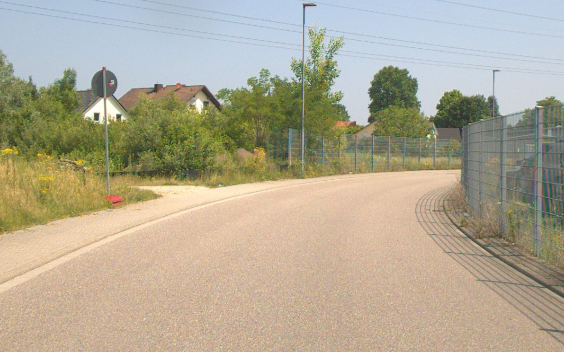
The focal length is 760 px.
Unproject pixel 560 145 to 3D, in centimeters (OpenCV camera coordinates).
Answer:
(374, -38, 1012)

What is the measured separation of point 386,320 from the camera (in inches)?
267

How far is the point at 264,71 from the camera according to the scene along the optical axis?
36631 millimetres

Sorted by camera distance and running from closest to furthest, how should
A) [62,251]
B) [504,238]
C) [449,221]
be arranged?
[62,251] < [504,238] < [449,221]

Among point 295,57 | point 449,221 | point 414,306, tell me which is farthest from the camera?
point 295,57

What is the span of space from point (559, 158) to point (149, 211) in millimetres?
8775

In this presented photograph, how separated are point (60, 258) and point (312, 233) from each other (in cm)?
492

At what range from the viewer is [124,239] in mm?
11650

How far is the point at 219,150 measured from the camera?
28914 mm

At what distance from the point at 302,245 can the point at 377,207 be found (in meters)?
8.05

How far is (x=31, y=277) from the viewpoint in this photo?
8303mm

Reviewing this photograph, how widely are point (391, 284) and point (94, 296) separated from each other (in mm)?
3188

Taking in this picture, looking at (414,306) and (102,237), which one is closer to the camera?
(414,306)

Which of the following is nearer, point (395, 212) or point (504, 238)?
point (504, 238)

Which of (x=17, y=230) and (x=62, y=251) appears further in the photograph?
(x=17, y=230)

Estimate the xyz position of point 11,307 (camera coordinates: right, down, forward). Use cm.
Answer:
(-242, 112, 698)

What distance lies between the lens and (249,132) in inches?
1441

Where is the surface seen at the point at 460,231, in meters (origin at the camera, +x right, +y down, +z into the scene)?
(3.36, 1.00, 14.37)

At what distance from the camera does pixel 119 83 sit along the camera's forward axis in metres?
17.2

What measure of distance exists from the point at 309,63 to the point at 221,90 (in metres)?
5.27

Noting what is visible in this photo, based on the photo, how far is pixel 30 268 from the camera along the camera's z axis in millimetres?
8733

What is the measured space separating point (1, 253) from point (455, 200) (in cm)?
1421

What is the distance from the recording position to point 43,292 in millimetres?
7660
